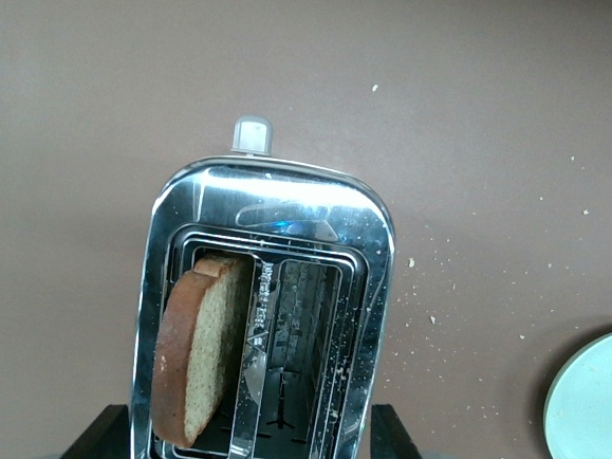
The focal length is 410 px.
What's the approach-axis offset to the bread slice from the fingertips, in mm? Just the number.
57
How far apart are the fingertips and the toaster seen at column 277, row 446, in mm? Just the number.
138
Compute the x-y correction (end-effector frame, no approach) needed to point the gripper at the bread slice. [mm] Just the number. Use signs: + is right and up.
-30, 20
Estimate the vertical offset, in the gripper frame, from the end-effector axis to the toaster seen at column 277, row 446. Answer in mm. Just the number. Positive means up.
-79
